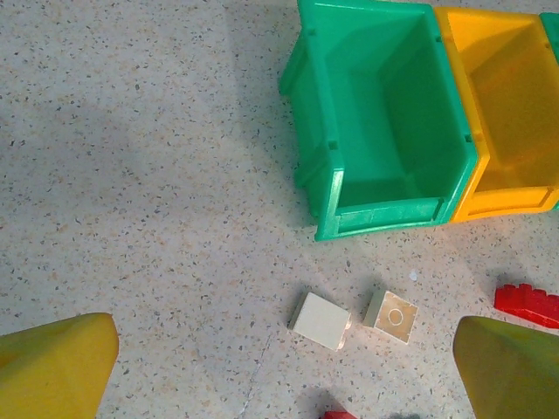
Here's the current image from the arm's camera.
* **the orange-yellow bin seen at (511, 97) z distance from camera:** 33.8 centimetres
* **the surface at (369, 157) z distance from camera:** 32.1 centimetres
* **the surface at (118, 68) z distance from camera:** 28.5 centimetres
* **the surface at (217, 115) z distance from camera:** 29.6 centimetres
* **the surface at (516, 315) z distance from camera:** 31.4 centimetres
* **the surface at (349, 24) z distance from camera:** 27.8 centimetres
